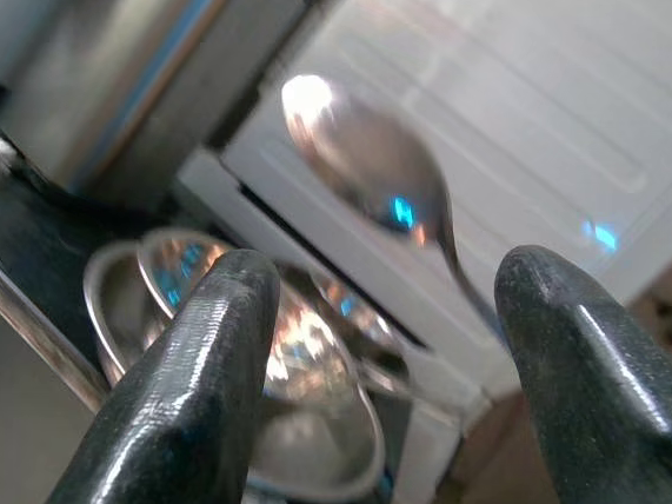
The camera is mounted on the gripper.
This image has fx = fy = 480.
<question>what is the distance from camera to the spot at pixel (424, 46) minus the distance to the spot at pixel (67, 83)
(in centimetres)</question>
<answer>23.1</answer>
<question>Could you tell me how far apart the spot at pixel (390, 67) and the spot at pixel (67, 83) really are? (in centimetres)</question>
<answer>35.8</answer>
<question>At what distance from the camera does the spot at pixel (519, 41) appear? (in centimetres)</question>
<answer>52.7</answer>
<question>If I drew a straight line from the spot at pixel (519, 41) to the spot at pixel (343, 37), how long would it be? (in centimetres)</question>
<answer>20.6</answer>
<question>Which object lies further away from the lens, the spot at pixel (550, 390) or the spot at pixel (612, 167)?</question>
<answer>spot at pixel (612, 167)</answer>
